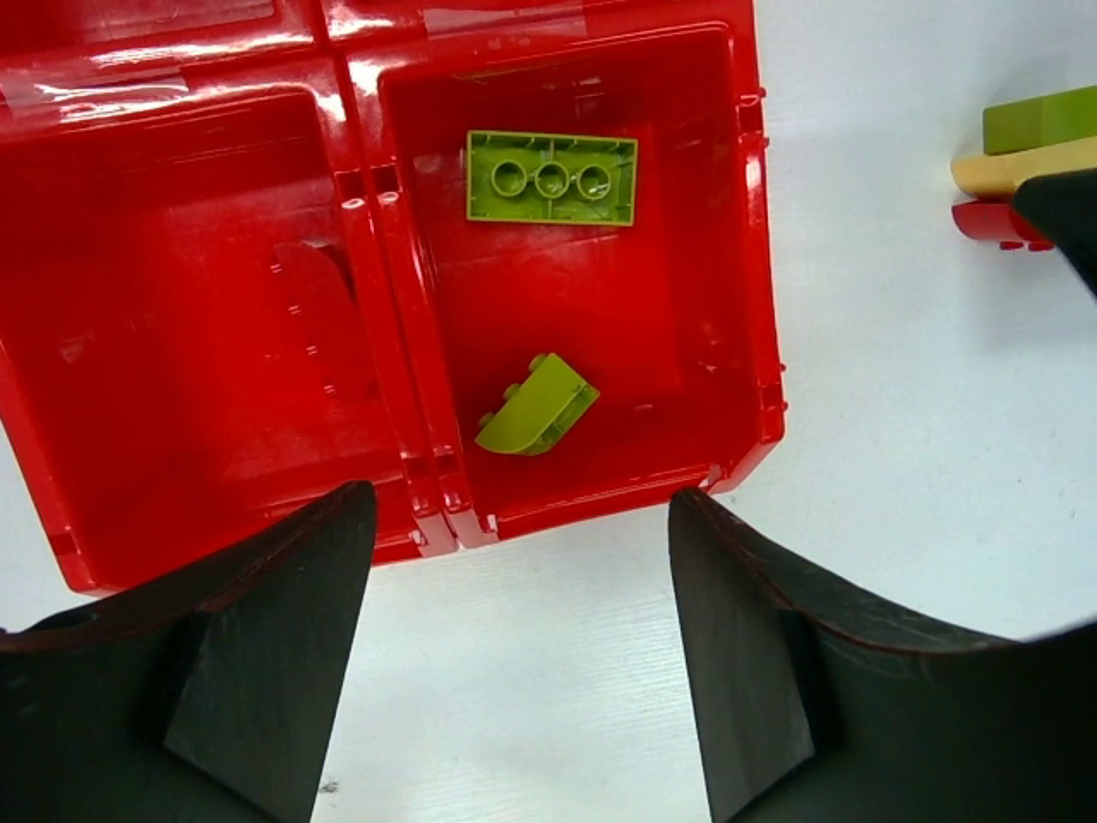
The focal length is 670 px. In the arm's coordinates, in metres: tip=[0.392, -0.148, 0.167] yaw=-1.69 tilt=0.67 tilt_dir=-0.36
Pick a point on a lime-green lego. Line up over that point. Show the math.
Lime-green lego: at (527, 179)
Where the gripper would land: (469, 387)
Error right in the image ≈ 0.021 m
Error up in the image ≈ 0.081 m
Image right, in the arm's axes = (cos(yaw), sin(yaw)) = (cos(-1.69), sin(-1.69)) = (-0.119, -0.993)
Image up, in the arm's axes = (-sin(yaw), cos(yaw)) = (0.993, -0.119)
Move = error right * image right + error up * image up = 0.021 * (-0.119, -0.993) + 0.081 * (0.993, -0.119) = (0.078, -0.030) m
Target = tip + move = (0.392, -0.148) + (0.078, -0.030) = (0.470, -0.178) m
Length of the move = sqrt(0.078^2 + (-0.030)^2) = 0.084 m
Lined up before moving (within 0.02 m)? 0.084 >= 0.02, so no
